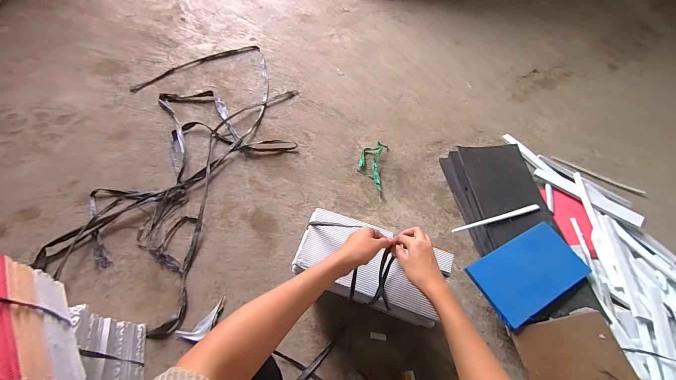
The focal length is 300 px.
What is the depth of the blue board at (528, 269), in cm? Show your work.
Opposite edges: (488, 301), (566, 243)
Real size ≈ 22.9 cm
Apparent size = sqrt((566 - 488)^2 + (301 - 243)^2) = 97 px
Depth = focal length * real size / apparent size = 300 * 22.9 / 97 = 70.8 cm
